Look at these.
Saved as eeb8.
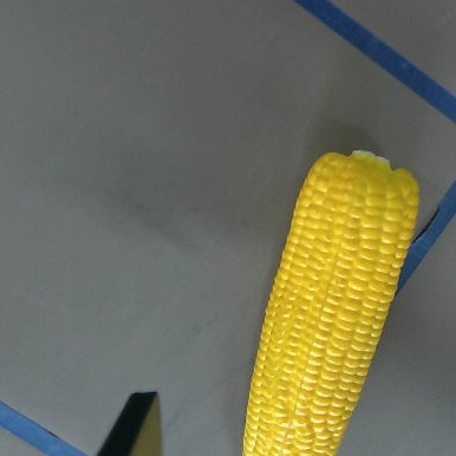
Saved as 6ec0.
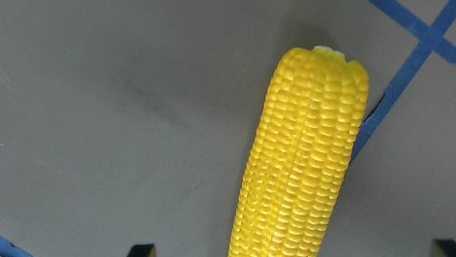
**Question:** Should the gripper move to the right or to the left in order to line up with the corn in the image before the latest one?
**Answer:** right

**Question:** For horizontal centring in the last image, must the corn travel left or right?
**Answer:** left

